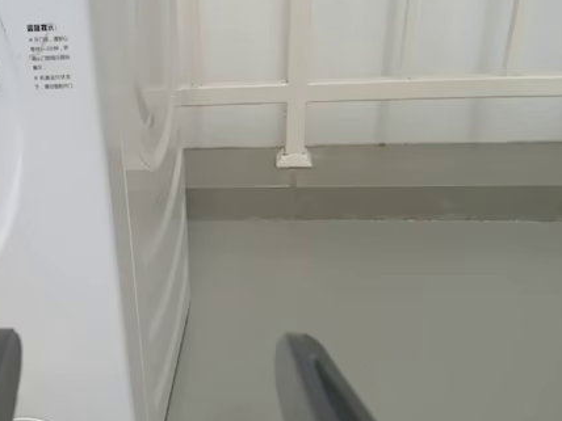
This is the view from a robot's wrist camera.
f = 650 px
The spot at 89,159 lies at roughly 0.444 m from the camera.
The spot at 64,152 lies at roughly 0.442 m from the camera.
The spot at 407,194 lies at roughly 1.219 m from the camera.
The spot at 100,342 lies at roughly 0.510 m from the camera.
